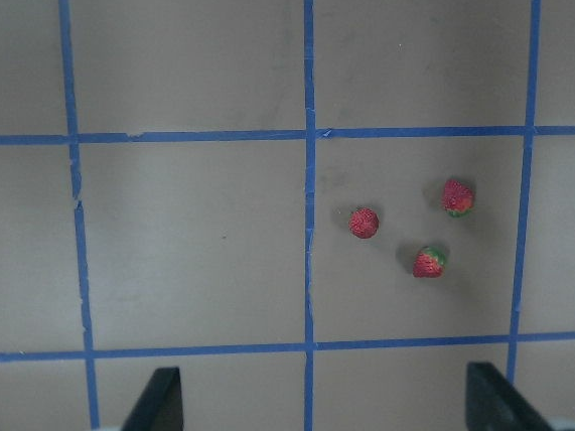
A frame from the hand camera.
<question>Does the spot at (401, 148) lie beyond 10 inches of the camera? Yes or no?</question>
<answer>yes</answer>
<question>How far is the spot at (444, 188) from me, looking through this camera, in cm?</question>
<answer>49.6 centimetres</answer>
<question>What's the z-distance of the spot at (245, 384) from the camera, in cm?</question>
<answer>53.4 centimetres</answer>
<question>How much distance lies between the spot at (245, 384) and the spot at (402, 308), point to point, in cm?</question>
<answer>19.7 centimetres</answer>
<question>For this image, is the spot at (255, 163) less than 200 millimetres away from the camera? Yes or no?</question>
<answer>no</answer>
